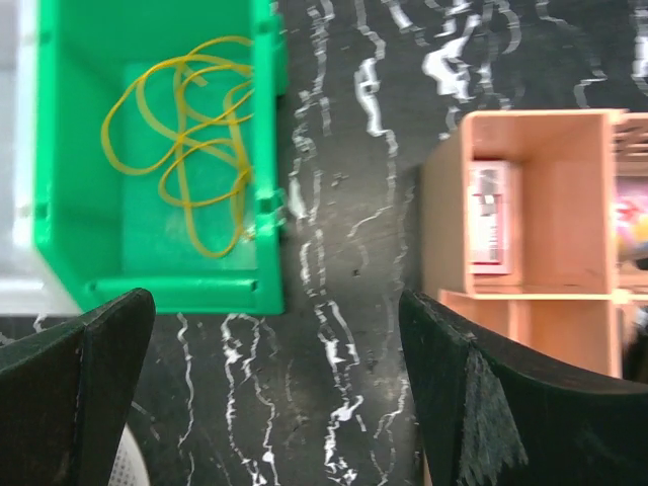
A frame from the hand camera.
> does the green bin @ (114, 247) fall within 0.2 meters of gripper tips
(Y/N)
Y
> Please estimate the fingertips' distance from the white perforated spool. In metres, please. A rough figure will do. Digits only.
0.21
